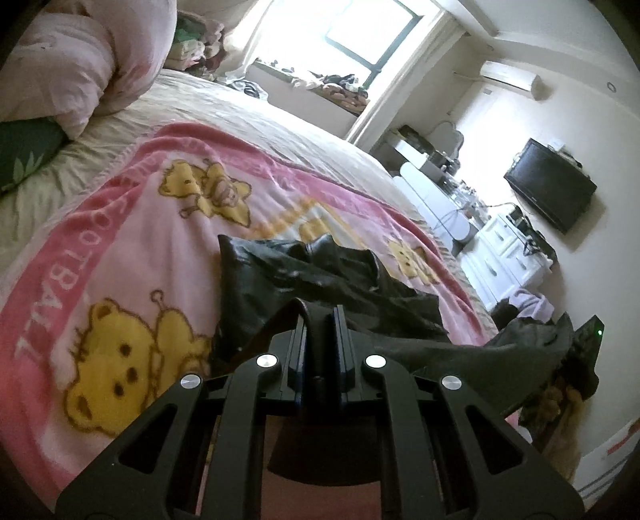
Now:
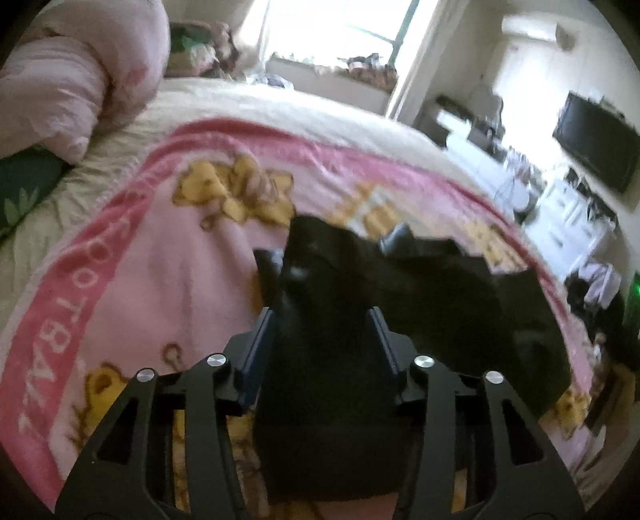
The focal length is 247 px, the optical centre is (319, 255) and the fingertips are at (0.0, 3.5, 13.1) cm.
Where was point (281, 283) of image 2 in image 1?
[236, 260]
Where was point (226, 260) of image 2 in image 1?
[197, 241]
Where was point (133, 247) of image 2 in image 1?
[129, 220]
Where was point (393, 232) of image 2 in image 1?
[319, 239]
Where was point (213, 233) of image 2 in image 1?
[188, 220]
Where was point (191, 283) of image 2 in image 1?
[172, 252]
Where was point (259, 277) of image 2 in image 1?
[221, 255]
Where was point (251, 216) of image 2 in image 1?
[216, 213]
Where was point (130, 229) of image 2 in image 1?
[126, 207]
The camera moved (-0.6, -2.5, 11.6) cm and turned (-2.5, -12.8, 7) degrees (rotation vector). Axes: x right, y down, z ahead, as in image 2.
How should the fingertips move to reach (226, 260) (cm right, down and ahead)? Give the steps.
Same point in image 1: (197, 241)
Lens distortion: too large to triangulate
Estimated depth ≈ 25.2 cm
Right of the camera ≈ -10.0 cm
Down from the camera ≈ 0.5 cm
Offset = (right, down, depth) − fingertips = (-10.0, 0.5, 25.2) − (0.0, 3.5, 13.1) = (-10.0, -3.0, 12.1) cm
Would closing now pinch that exact spot? no
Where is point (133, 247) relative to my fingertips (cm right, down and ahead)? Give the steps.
Same point in image 1: (129, 220)
Lens distortion: too large to triangulate
Estimated depth ≈ 22.4 cm
Right of the camera ≈ -21.3 cm
Down from the camera ≈ -0.9 cm
Offset = (right, down, depth) − fingertips = (-21.3, -0.9, 22.4) − (0.0, 3.5, 13.1) = (-21.3, -4.4, 9.3) cm
Would closing now pinch that exact spot? no
